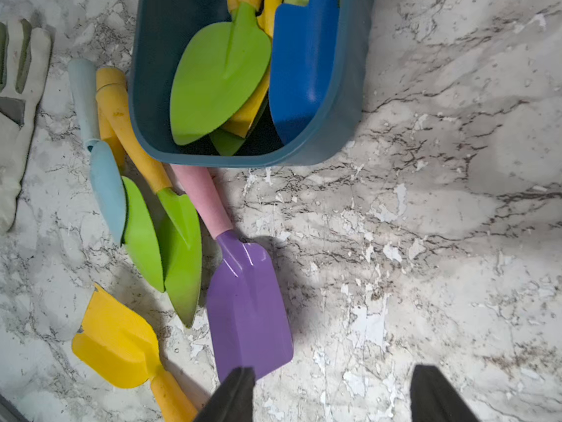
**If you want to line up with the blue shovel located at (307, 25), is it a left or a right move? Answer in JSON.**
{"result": "left"}

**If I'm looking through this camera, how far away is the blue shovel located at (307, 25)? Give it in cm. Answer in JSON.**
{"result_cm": 20.9}

